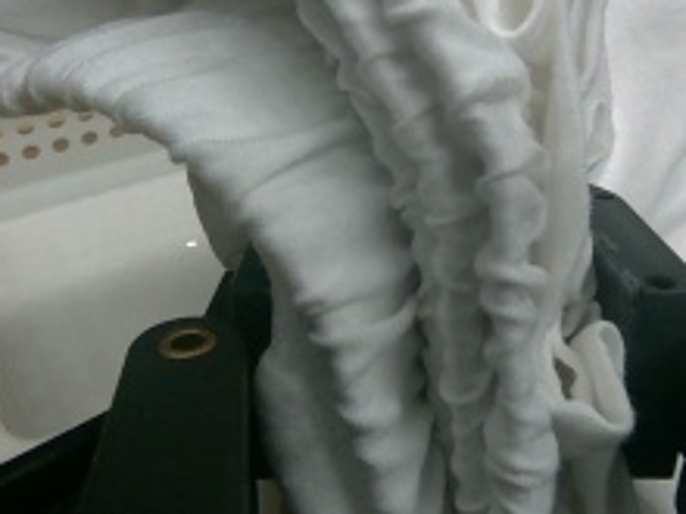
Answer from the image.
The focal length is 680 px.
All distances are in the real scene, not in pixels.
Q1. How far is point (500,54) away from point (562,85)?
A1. Approximately 1 cm.

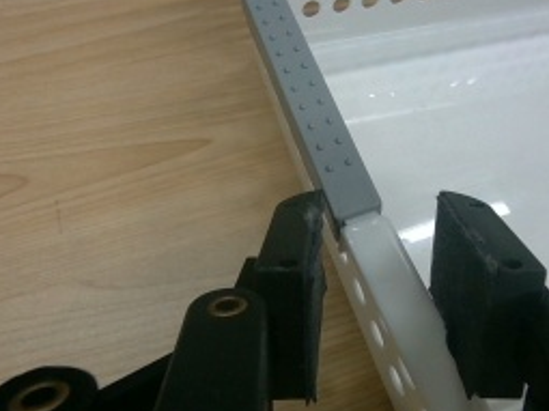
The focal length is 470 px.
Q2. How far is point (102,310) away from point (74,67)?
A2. Approximately 12 cm.

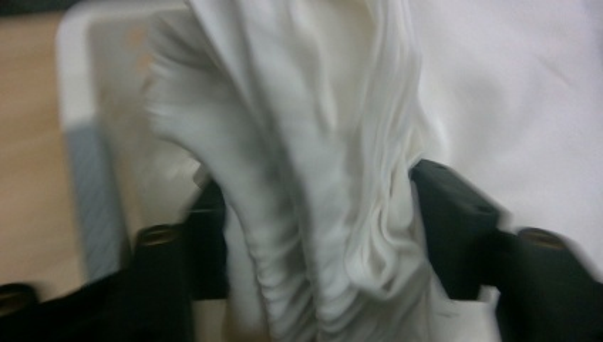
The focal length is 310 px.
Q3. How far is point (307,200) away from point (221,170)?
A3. Approximately 3 cm.

